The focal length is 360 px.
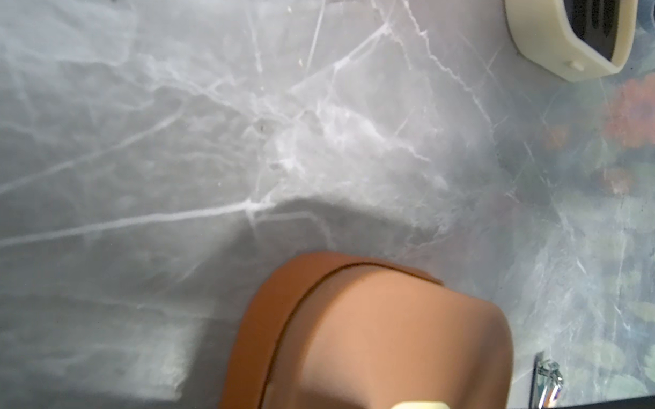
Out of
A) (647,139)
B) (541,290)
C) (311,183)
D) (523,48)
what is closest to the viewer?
(311,183)

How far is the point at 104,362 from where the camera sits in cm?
6.5

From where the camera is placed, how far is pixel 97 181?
0.07m

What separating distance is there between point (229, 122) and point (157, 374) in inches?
2.15

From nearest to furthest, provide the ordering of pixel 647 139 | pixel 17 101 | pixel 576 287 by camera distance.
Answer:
pixel 17 101, pixel 576 287, pixel 647 139

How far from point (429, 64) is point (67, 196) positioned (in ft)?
0.36

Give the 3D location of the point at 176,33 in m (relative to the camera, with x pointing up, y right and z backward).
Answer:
(0.033, -0.032, -0.075)

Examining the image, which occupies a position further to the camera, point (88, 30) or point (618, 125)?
point (618, 125)

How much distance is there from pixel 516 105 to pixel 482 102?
0.083ft

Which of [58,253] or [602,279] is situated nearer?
[58,253]

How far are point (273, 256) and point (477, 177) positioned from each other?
9.6 cm

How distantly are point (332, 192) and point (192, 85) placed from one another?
0.04 meters

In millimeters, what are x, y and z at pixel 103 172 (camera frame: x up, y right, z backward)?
(6, -44, -66)

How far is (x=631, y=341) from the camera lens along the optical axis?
0.30 metres

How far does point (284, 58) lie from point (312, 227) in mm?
41

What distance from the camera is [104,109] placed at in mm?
67

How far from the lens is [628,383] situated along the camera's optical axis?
11.92 inches

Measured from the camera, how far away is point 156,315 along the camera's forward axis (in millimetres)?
72

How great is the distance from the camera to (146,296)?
7.1 centimetres

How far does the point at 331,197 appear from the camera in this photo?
4.03 inches

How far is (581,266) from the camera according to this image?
223mm

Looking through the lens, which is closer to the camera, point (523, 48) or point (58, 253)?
point (58, 253)

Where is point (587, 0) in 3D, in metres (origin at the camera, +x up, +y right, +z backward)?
(0.084, 0.114, -0.182)
